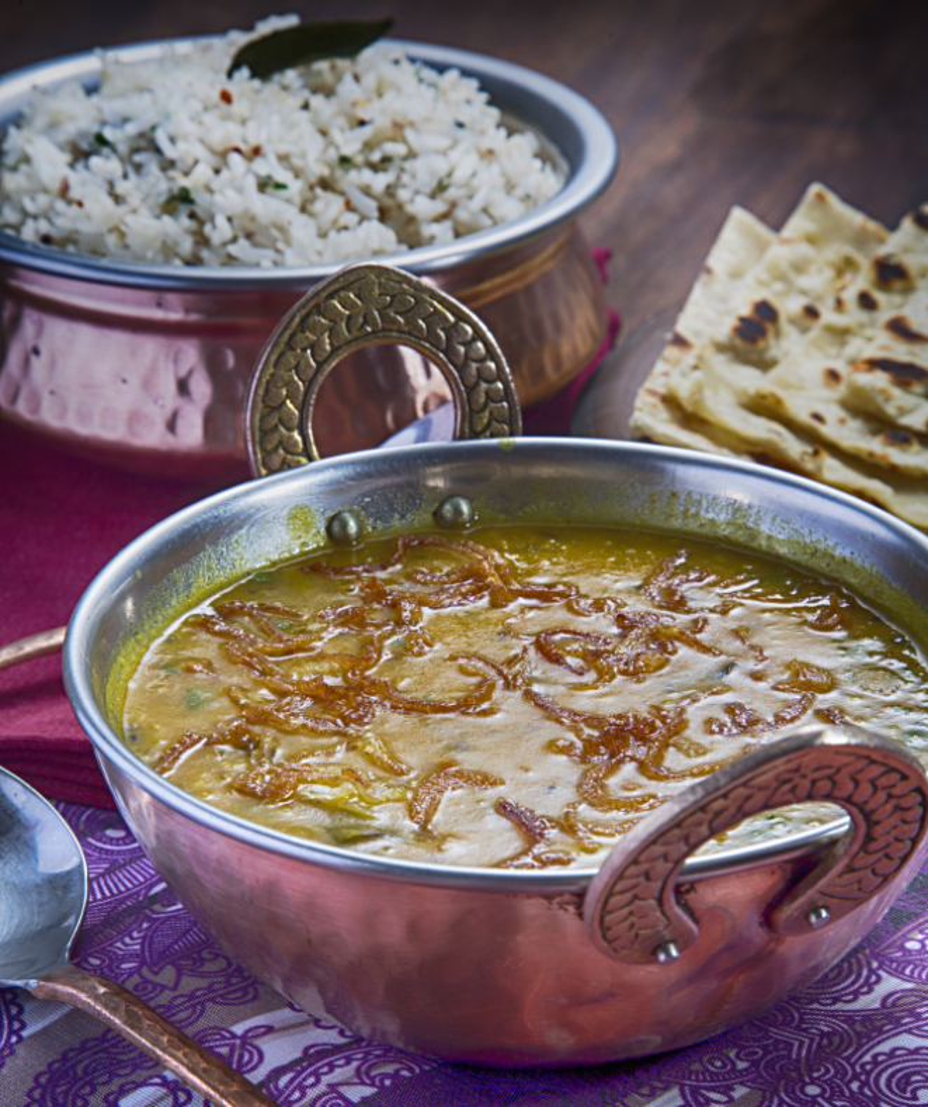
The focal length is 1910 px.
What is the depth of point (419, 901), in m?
0.273
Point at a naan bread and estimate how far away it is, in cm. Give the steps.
Location: (697, 330)
Edges: (657, 440), (744, 210)
Apparent size = sqrt((744 - 657)^2 + (440 - 210)^2) = 246 px
Real size: about 6.3 cm
Distance from the camera = focal length * real size / apparent size = 1910 * 6.3 / 246 = 48.9 cm
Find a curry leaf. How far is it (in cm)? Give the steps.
Location: (308, 45)
Edges: (229, 66), (392, 25)
Apparent size = sqrt((392 - 229)^2 + (66 - 25)^2) = 168 px
Real size: about 4.1 cm
Distance from the camera = focal length * real size / apparent size = 1910 * 4.1 / 168 = 46.6 cm
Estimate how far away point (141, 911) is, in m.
0.332
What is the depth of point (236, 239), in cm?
44.5
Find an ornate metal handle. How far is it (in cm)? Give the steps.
Location: (361, 326)
Edges: (252, 380), (493, 340)
Apparent size = sqrt((493 - 252)^2 + (380 - 340)^2) = 244 px
Real size: about 4.6 cm
Distance from the camera = focal length * real size / apparent size = 1910 * 4.6 / 244 = 36.0 cm
